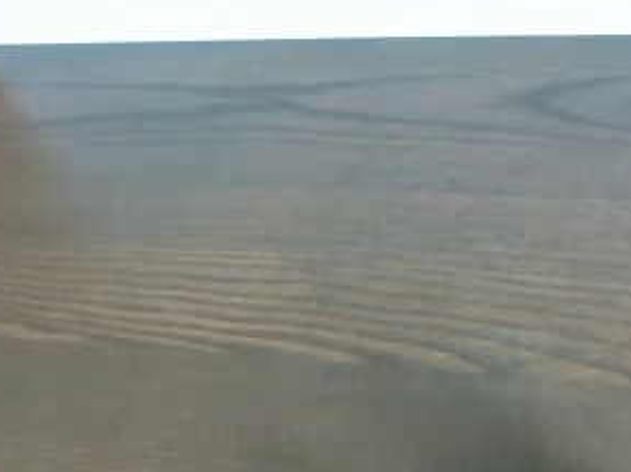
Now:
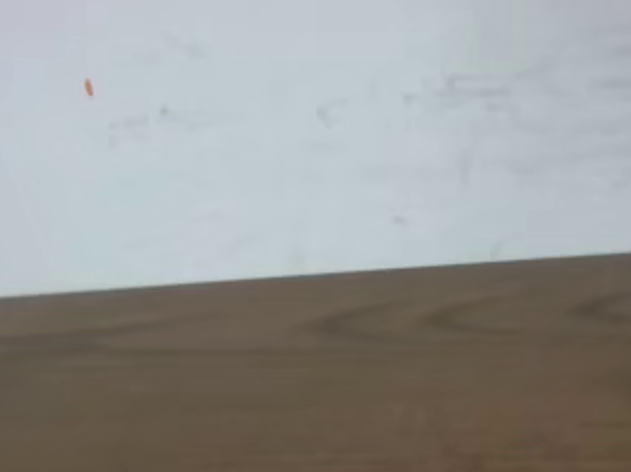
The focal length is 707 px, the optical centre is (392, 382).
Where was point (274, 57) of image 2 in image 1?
out of view
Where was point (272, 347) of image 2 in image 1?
[472, 122]
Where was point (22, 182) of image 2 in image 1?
out of view
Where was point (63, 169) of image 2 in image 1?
out of view
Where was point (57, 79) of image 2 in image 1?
out of view
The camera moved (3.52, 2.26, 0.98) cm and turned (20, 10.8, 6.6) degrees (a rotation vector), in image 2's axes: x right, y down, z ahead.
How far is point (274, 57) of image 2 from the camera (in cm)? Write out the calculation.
Same point in image 1: out of view, so can't triangulate
Estimated depth ~ 52.0 cm
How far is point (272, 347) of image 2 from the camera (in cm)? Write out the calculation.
Same point in image 1: (472, 122)
Lens distortion: small
Corrected for the turn = (472, 122) rotated by (-20, -10.8, -6.6) degrees = (322, 380)
Shift in x = 322 - 272 = 50 px
Pixels from centre = 322 - 392 = -70 px
Depth = (focal length * move right - pixels from centre * move ahead) / shift = (707 * 3.52 - (-70) * 0.98) / 50 = (2488.64 - (-68.6)) / 50 = 2557.24 / 50 = 51.1 cm
